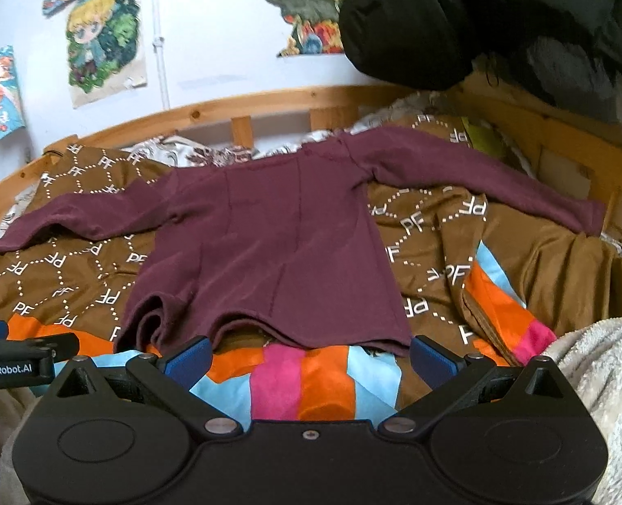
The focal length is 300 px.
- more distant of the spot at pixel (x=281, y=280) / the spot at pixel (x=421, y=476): The spot at pixel (x=281, y=280)
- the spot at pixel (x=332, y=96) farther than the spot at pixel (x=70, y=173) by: 19 cm
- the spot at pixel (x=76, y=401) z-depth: 5 cm
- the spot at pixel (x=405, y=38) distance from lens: 37 cm
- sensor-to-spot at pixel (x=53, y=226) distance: 40 cm
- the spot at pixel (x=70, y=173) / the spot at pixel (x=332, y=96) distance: 60 cm
